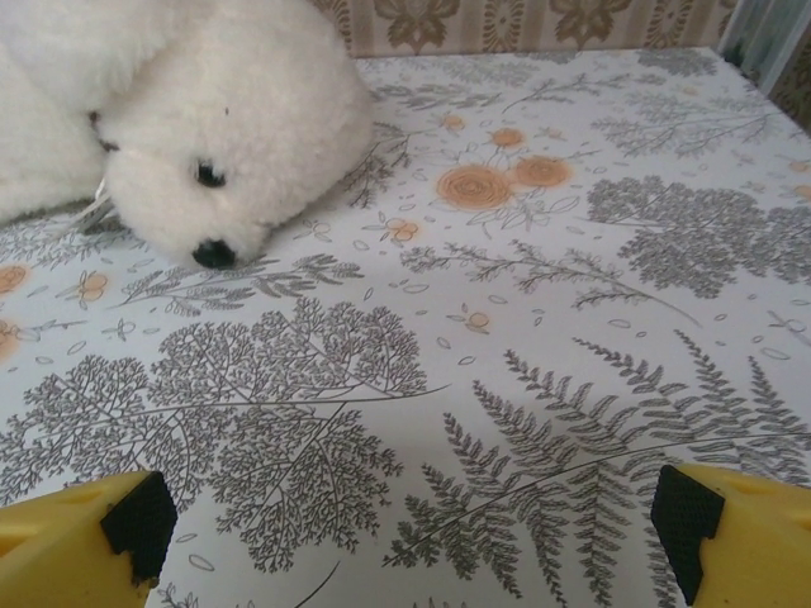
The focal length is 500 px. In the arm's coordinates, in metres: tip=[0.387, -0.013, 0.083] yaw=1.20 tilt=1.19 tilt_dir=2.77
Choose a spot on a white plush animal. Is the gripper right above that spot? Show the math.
White plush animal: at (178, 114)
Going straight down, the gripper lands at: (418, 586)
Offset right in the picture ≈ -0.082 m
Offset up in the picture ≈ 0.134 m
Picture right, in the arm's axes = (cos(yaw), sin(yaw)) = (cos(1.20), sin(1.20)) = (0.362, 0.932)
Picture up, in the arm's axes = (-sin(yaw), cos(yaw)) = (-0.932, 0.362)
Move = offset right * picture right + offset up * picture up = -0.082 * (0.362, 0.932) + 0.134 * (-0.932, 0.362) = (-0.155, -0.028) m
Target = tip + move = (0.387, -0.013) + (-0.155, -0.028) = (0.232, -0.041) m
Distance to move = sqrt((-0.155)^2 + (-0.028)^2) = 0.158 m
Lined up (within 0.02 m)? 0.158 >= 0.02, so no
